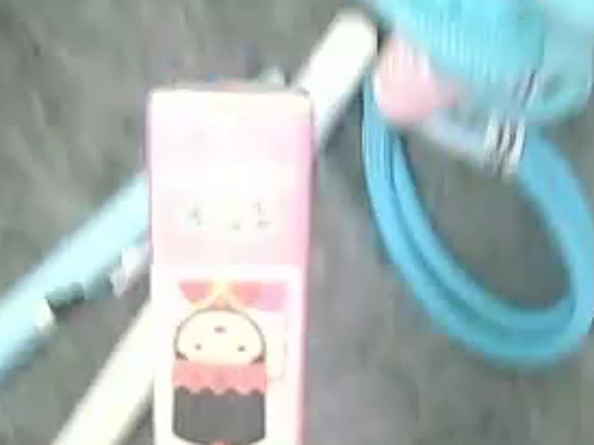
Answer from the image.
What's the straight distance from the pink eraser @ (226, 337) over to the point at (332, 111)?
12.4 centimetres
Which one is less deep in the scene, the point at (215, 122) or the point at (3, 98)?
The point at (215, 122)
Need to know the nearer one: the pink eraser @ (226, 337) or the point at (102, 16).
The pink eraser @ (226, 337)
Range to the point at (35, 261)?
22.6 centimetres
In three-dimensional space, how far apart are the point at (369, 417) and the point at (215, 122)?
14.7 centimetres
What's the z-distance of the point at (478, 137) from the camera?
23.5 centimetres
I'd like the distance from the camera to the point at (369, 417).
23.9 centimetres
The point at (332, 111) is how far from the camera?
22.9 centimetres
